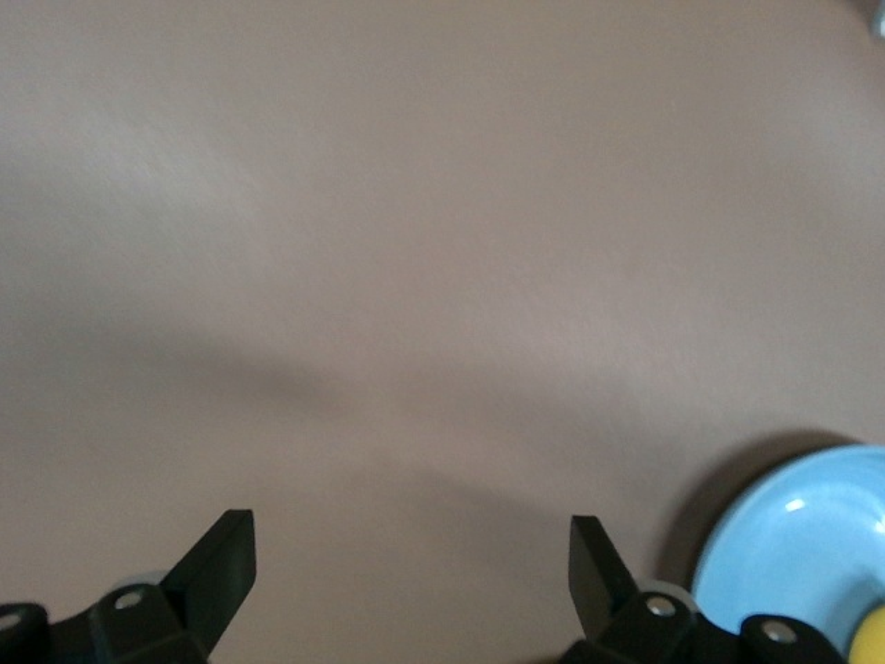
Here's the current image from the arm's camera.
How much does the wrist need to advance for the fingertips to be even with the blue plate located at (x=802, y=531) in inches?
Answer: 6.2 inches
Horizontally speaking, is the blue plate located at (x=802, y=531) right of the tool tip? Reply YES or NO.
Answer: YES
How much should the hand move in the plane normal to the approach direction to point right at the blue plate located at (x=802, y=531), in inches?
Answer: 9.0 inches to the right, 2.8 inches down
